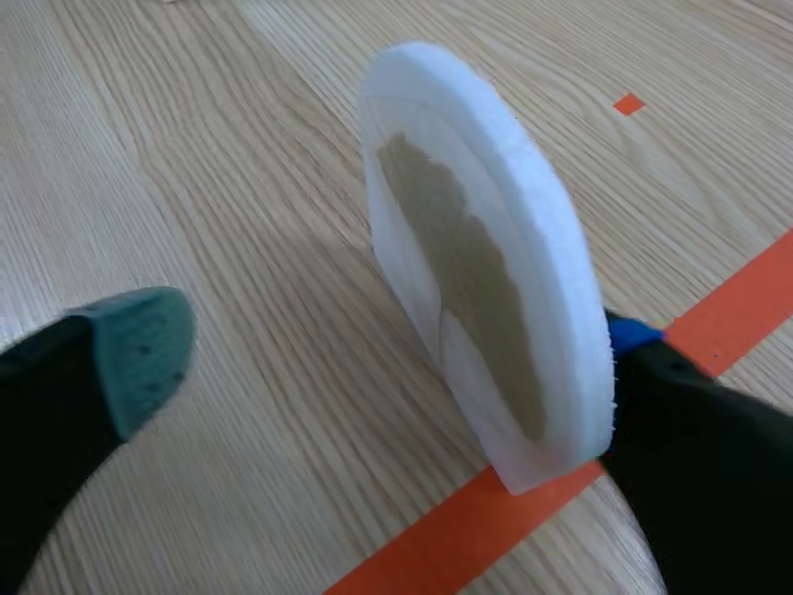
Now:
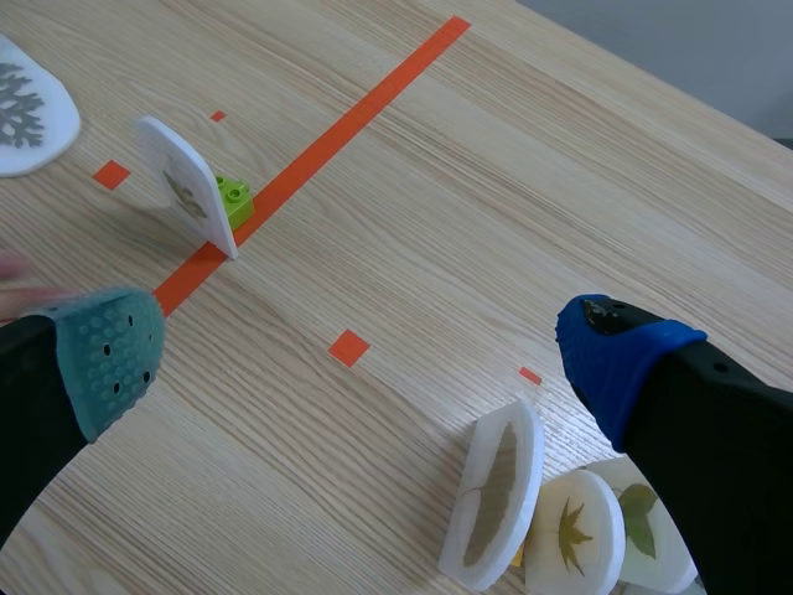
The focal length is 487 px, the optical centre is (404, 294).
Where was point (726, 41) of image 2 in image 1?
out of view
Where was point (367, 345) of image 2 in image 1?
out of view
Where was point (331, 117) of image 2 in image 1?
out of view
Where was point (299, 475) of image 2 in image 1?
out of view
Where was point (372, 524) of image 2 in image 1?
out of view
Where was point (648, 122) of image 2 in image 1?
out of view
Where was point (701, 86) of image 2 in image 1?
out of view
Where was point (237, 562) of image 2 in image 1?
out of view
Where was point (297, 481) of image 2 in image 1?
out of view
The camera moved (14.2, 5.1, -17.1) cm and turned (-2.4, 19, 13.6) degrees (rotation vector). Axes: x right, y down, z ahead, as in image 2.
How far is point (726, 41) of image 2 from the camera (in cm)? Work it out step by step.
Match in image 1: out of view, so can't triangulate
Estimated depth ≈ 117.4 cm
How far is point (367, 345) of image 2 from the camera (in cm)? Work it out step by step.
Match in image 1: out of view, so can't triangulate
Estimated depth ≈ 32.8 cm
